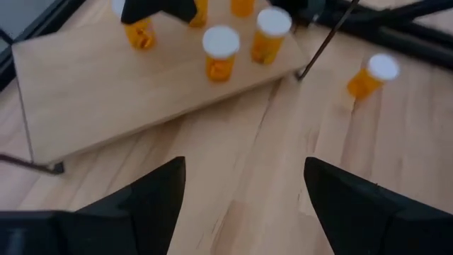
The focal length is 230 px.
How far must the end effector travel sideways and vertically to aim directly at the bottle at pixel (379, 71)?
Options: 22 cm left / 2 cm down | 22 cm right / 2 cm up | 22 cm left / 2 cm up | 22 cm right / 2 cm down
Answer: 22 cm right / 2 cm up
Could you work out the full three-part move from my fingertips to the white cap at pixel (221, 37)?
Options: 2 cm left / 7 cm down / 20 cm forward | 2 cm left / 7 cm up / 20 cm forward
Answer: 2 cm left / 7 cm up / 20 cm forward
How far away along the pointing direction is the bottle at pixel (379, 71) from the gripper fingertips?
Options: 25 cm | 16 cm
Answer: 25 cm
